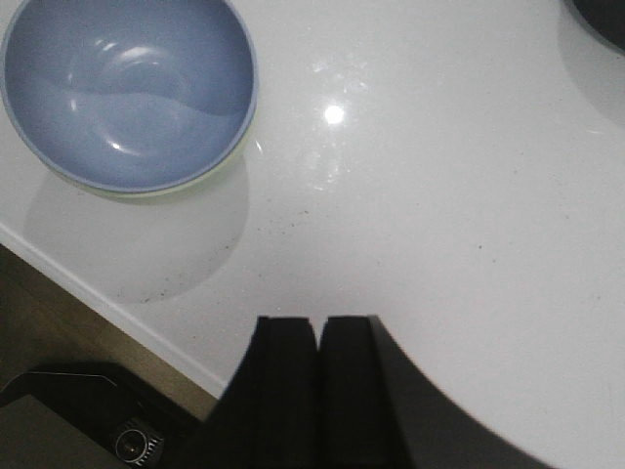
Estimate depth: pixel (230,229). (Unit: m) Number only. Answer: 0.317
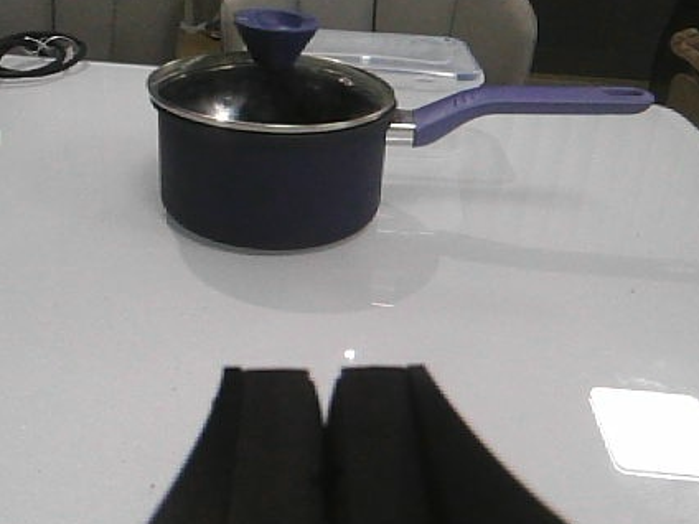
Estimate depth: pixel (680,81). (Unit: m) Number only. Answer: 1.702
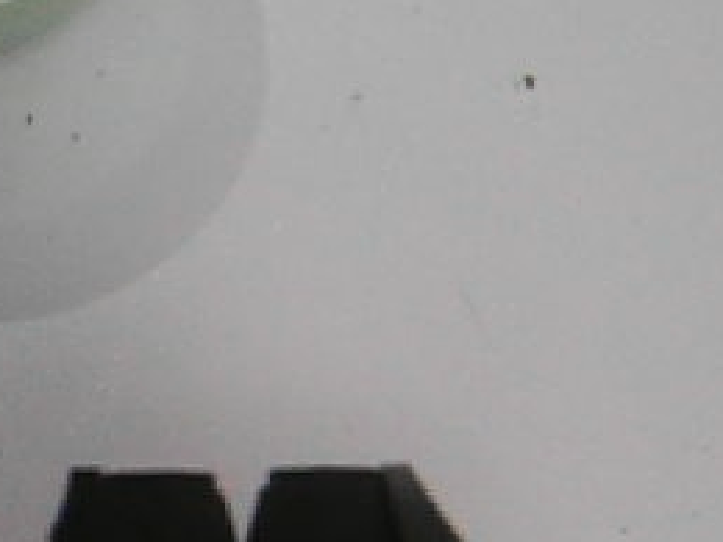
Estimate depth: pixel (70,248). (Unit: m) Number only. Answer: 0.316
